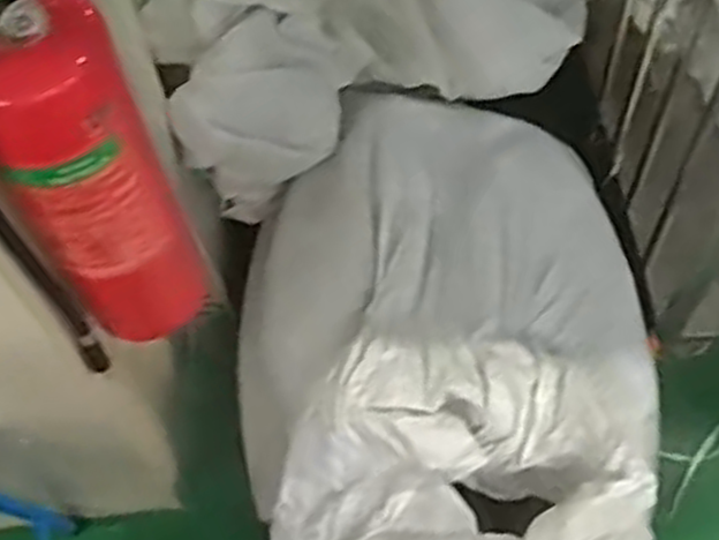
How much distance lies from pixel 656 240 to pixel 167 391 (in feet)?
2.921

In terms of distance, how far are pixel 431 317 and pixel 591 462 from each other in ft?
0.883

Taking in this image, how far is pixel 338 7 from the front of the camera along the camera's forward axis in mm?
1355

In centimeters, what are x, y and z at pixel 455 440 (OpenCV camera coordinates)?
(11.2, 19.7, 104.3)

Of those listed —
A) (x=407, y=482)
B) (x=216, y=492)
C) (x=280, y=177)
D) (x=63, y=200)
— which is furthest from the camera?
(x=216, y=492)

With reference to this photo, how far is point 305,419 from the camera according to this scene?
110.1 centimetres

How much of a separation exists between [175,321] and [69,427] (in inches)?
8.56

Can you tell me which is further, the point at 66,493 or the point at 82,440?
the point at 66,493

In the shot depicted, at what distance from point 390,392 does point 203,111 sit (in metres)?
0.471

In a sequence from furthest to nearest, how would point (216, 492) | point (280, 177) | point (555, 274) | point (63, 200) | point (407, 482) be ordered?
point (216, 492), point (280, 177), point (555, 274), point (407, 482), point (63, 200)

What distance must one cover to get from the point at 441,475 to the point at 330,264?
36.2 cm

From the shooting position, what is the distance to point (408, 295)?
1163 millimetres

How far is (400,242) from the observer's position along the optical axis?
1.184 meters

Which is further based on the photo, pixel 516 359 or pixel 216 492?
pixel 216 492

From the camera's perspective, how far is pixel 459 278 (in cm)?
117.3

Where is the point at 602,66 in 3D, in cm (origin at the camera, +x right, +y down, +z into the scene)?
(40.7, -34.1, 147.4)

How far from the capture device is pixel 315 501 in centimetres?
108.9

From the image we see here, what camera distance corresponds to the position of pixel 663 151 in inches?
50.37

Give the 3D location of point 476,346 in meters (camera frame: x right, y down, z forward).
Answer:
(0.147, 0.096, 1.121)

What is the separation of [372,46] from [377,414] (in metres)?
0.601

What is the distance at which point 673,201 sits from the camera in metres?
1.251

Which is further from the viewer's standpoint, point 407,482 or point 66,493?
point 66,493

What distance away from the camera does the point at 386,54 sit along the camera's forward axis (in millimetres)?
1358
